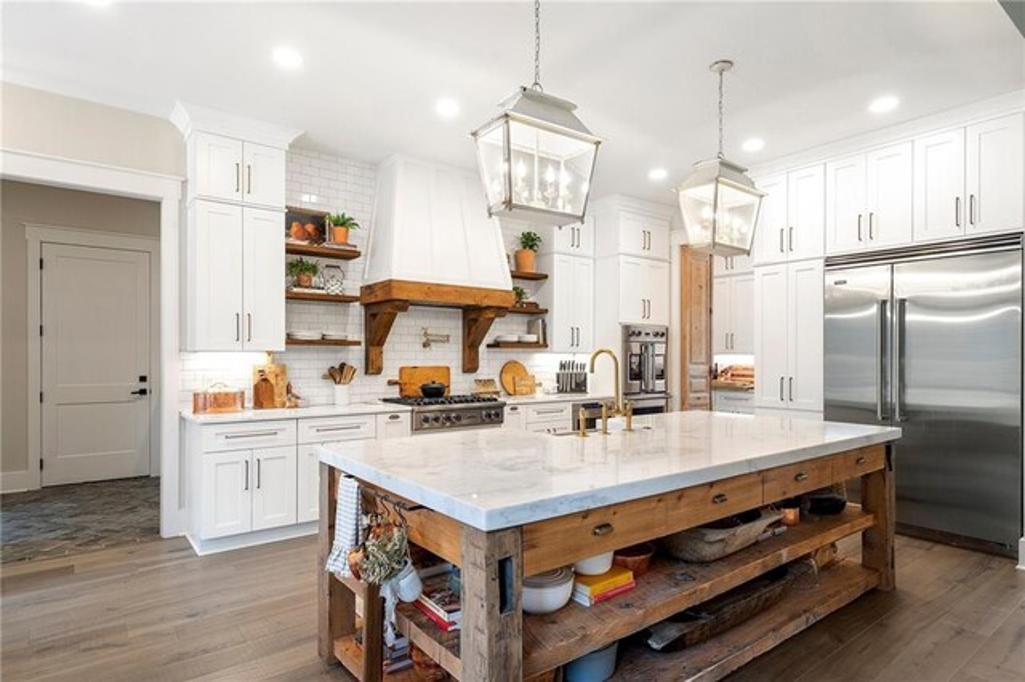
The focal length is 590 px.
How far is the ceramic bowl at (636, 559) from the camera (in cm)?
231.6
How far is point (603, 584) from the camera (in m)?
2.086
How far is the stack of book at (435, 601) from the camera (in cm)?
204.5
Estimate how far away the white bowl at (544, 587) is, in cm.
196.0
